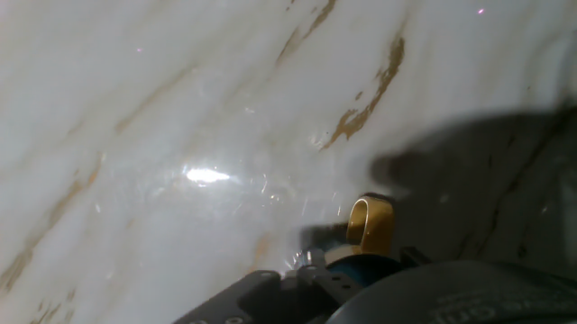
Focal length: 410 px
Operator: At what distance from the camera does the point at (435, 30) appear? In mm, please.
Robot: 333 mm.
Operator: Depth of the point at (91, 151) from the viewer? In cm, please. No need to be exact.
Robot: 32 cm.
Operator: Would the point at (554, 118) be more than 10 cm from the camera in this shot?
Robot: Yes.
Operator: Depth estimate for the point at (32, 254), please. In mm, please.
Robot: 318 mm.
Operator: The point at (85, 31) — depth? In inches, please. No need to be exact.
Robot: 13 in.
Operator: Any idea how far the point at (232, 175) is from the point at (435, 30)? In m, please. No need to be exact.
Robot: 0.20 m.
